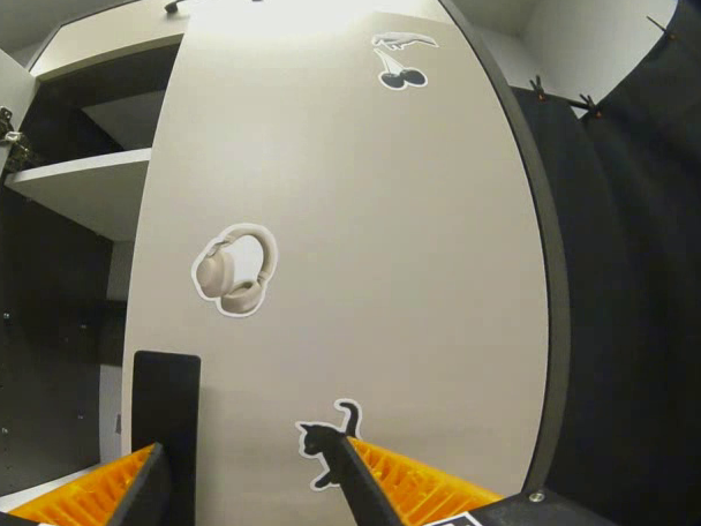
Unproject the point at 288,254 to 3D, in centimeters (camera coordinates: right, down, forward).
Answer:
(-3.4, -0.5, 20.2)

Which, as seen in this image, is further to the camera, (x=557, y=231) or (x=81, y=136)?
(x=81, y=136)

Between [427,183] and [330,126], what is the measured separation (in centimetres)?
7.6

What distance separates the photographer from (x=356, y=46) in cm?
26.1

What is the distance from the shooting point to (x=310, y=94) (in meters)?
0.239

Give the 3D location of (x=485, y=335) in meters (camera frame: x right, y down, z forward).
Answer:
(0.081, 0.045, 0.201)

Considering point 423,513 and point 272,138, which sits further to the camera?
point 272,138

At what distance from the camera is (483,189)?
226 millimetres

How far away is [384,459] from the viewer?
0.419 ft

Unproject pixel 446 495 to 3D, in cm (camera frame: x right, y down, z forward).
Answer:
(3.8, 8.3, 9.6)

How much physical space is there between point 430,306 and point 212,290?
0.400 feet

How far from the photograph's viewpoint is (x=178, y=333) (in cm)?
18.2

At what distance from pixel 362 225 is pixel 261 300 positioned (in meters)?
0.075

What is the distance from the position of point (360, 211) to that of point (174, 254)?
0.369 ft

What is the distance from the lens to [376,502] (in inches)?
3.88

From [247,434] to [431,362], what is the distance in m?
0.109

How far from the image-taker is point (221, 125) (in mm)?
225

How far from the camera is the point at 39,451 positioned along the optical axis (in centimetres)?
29.1

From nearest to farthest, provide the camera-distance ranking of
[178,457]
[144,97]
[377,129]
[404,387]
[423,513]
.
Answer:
[423,513] → [178,457] → [404,387] → [377,129] → [144,97]

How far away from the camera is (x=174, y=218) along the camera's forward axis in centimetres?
20.2

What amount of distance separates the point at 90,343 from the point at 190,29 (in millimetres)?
505

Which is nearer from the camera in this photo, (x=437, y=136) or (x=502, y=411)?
(x=502, y=411)

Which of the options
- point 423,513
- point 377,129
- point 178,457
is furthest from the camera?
point 377,129
